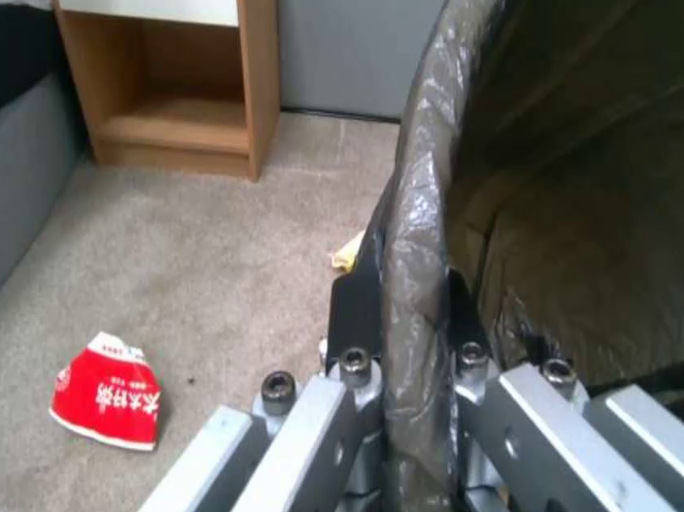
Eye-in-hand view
Longest visible extent of the crushed red-and-white cup? Reply in plain English. -> Taking its longest dimension, the crushed red-and-white cup measures about 6.0 inches.
Tell me the distance from the viewpoint to the crushed red-and-white cup. Reply in plain English. -> Looking through the camera, the crushed red-and-white cup is about 21.5 inches away.
